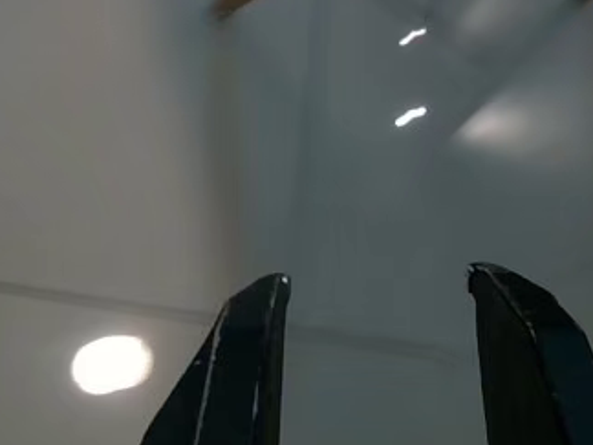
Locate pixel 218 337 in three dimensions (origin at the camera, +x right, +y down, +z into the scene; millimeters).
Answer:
(-10, 14, 92)

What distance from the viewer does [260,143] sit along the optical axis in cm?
88.5

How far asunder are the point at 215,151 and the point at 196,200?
6.7cm

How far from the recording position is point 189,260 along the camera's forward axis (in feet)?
2.644

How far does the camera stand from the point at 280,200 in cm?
87.0

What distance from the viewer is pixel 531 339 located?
86 mm

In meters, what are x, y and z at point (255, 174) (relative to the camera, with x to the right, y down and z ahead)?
(-0.048, -0.058, 0.867)

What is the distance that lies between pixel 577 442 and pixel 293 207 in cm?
80.0

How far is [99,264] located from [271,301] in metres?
0.701

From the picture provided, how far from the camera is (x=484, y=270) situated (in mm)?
107

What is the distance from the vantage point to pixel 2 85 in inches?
31.50

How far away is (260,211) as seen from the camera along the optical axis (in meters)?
0.855

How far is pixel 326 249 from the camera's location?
2.852 ft

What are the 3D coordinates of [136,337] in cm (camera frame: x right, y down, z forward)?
(-16.3, 11.6, 76.4)

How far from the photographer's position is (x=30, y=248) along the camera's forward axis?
76.2cm
